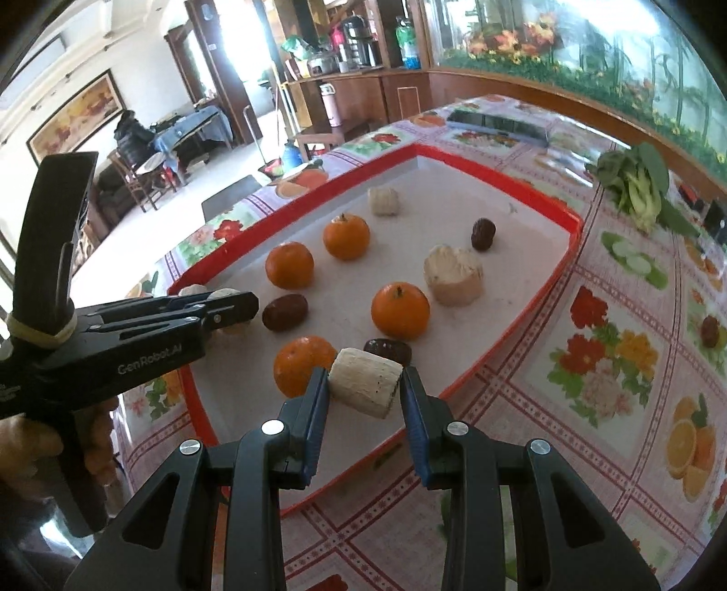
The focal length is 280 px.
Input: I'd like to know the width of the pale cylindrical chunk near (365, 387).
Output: roughly 0.028 m
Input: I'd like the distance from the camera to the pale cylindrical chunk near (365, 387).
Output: roughly 0.105 m
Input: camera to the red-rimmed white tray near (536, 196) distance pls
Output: roughly 0.188 m
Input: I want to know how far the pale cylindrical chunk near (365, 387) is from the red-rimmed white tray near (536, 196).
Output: roughly 0.207 m
